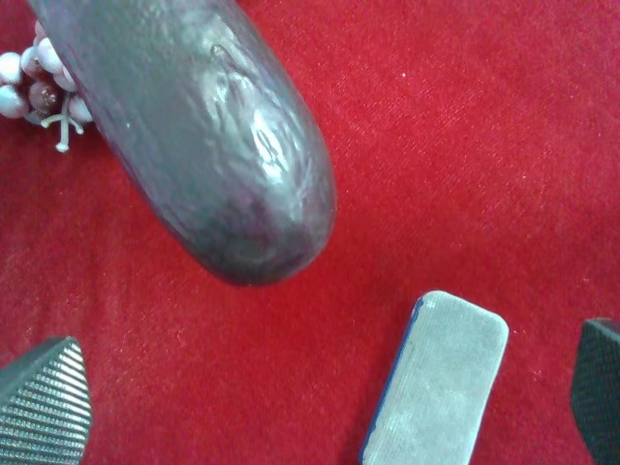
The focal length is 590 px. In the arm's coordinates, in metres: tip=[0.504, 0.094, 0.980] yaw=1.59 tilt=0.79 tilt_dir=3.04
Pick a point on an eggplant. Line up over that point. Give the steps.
Eggplant: pixel (205, 120)
Spot straight below the gripper: (277, 433)
Error right in the image ≈ -0.026 m
Error up in the image ≈ 0.049 m
Image right, in the arm's axes = (cos(yaw), sin(yaw)) = (cos(1.59), sin(1.59)) = (-0.019, 1.000)
Image up, in the arm's axes = (-sin(yaw), cos(yaw)) = (-1.000, -0.019)
Move = error right × image right + error up × image up = -0.026 × (-0.019, 1.000) + 0.049 × (-1.000, -0.019) = (-0.049, -0.027) m
New position = tip + move = (0.504, 0.094) + (-0.049, -0.027) = (0.455, 0.067) m
Distance to move = √((-0.049)² + (-0.027)²) = 0.056 m
Lined up before the move (within 0.02 m)? 0.056 ≥ 0.02, so no
